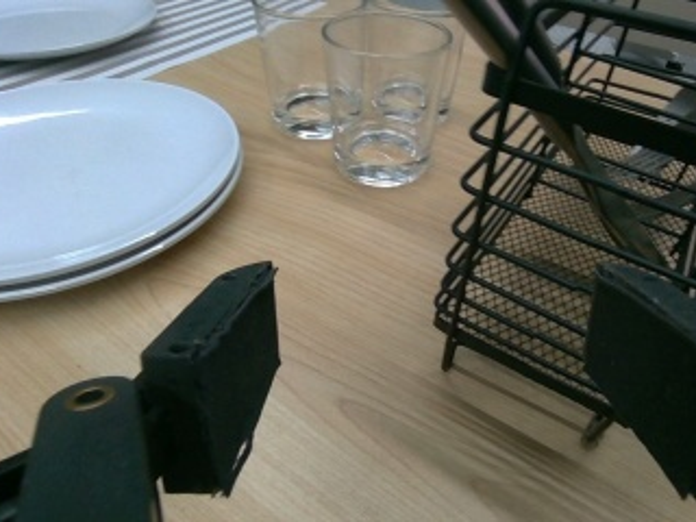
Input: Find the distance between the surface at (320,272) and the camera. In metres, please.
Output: I'd estimate 0.249 m.
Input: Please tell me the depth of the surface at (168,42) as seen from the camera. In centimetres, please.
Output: Around 47.7 cm.
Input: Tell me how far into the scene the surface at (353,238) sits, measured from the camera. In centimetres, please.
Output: 26.8 cm.
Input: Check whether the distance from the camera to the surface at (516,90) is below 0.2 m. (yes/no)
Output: yes
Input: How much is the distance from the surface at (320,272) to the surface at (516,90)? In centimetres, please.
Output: approx 15.4 cm
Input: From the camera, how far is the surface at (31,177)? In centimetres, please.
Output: That's 29.8 cm.
